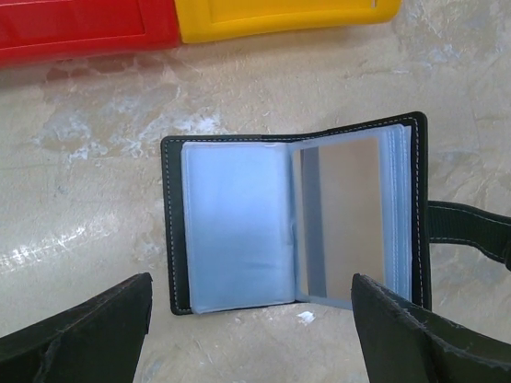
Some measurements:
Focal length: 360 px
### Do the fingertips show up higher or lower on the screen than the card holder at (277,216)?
lower

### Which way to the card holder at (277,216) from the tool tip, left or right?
right

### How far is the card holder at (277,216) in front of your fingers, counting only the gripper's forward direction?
6.3 cm

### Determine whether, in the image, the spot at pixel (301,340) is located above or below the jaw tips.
below

